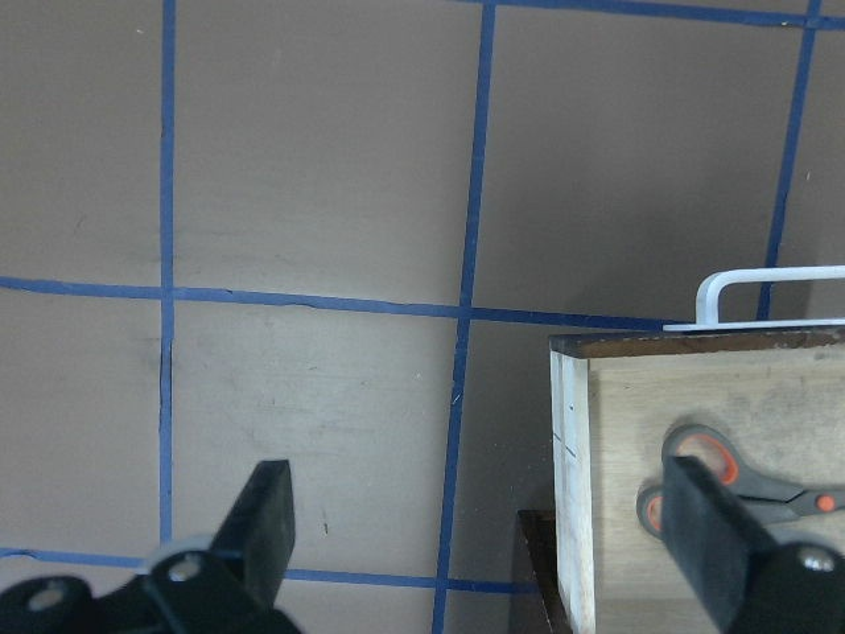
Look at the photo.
Lining up with the scissors at x=775, y=501 — what's the left/right and up/down move for the gripper? Use a full sentence. Answer: Centering the claw on the scissors at x=775, y=501 means moving it 20.4 centimetres to the right and 12.7 centimetres down.
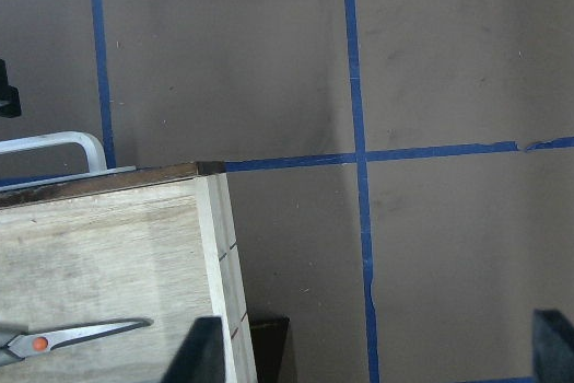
Lining up with the scissors at x=8, y=346 — what's the left/right and up/down move for the gripper? Use a full sentence. Answer: Centering the claw on the scissors at x=8, y=346 means moving it 25.7 centimetres to the left and 11.6 centimetres down.
